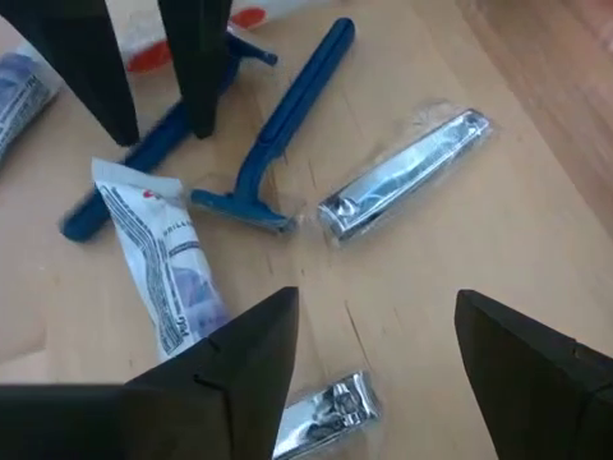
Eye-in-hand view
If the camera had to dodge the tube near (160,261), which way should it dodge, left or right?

right

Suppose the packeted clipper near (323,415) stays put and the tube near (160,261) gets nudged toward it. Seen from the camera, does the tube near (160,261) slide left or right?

right

